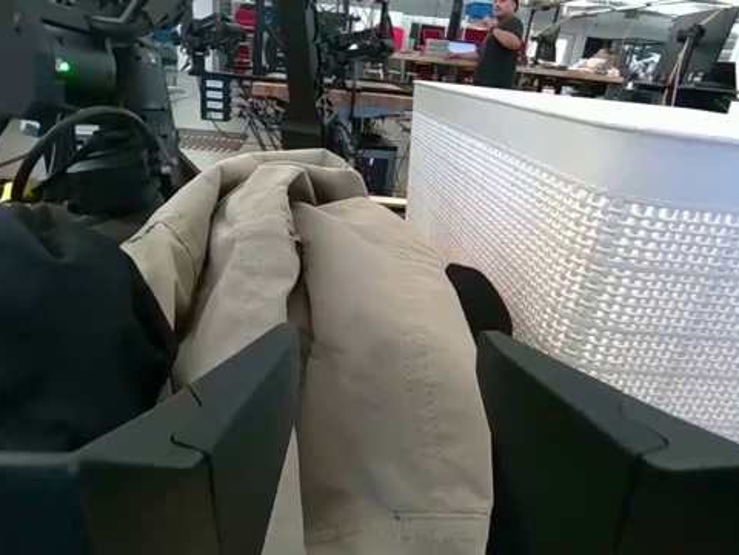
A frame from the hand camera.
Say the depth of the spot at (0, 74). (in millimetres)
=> 283 millimetres
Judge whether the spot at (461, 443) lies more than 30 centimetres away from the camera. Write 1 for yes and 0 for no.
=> 0
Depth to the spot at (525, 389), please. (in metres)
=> 0.084 metres
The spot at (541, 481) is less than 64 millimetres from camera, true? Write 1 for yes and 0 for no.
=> 0
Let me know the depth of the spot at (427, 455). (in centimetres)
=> 14.9 centimetres
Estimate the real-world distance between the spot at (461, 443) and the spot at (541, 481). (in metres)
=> 0.072 metres
